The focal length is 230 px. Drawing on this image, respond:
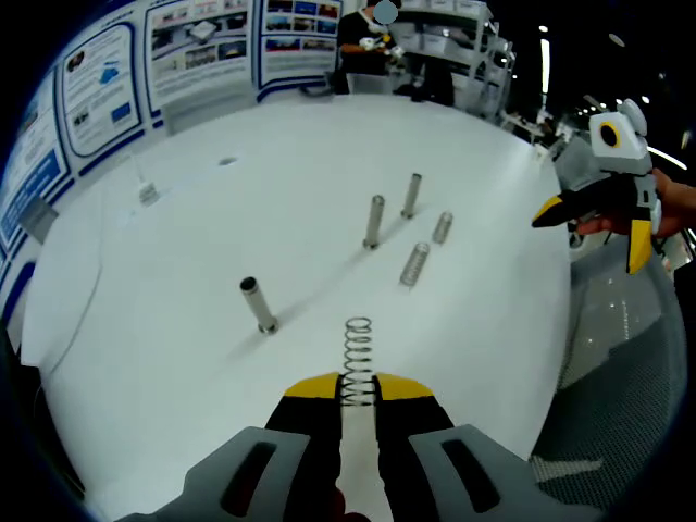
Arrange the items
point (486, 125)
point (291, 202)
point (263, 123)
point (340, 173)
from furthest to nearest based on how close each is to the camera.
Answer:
1. point (486, 125)
2. point (263, 123)
3. point (340, 173)
4. point (291, 202)

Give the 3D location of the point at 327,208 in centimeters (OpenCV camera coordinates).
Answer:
(-3.0, -7.1, 27.7)

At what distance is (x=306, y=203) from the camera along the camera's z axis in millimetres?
280

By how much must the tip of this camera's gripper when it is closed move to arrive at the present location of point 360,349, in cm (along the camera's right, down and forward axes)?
(0.3, 0.4, 5.0)

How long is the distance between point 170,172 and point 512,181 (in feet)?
2.57

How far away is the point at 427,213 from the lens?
288 mm

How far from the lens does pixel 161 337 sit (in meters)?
0.15

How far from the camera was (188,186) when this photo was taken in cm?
30.7

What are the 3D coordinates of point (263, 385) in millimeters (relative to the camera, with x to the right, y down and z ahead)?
(-63, 85, 140)

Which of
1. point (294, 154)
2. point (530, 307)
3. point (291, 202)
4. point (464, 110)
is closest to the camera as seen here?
point (530, 307)

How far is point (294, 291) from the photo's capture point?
0.20 m

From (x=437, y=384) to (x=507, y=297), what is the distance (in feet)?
0.42

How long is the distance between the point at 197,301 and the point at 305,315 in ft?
0.34

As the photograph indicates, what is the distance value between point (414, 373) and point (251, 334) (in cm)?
12.9

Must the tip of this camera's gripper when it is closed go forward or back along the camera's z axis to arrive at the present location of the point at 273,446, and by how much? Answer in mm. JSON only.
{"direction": "back", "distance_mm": 68}

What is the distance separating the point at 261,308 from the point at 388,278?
0.388ft

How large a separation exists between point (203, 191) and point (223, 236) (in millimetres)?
133

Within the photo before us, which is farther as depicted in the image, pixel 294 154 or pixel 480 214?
pixel 294 154

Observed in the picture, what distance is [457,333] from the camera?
17.9 centimetres

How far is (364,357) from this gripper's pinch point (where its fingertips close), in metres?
0.05

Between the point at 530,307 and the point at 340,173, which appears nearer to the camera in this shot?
the point at 530,307

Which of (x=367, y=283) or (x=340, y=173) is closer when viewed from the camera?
(x=367, y=283)

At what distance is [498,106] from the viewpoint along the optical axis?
6.914ft

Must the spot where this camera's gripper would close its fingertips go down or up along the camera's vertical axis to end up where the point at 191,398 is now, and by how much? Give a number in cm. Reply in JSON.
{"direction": "down", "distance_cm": 4.2}

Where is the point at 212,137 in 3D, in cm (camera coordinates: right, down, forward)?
(-39.5, -36.4, 49.1)

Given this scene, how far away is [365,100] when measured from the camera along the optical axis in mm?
925

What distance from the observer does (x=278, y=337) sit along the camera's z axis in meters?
0.17
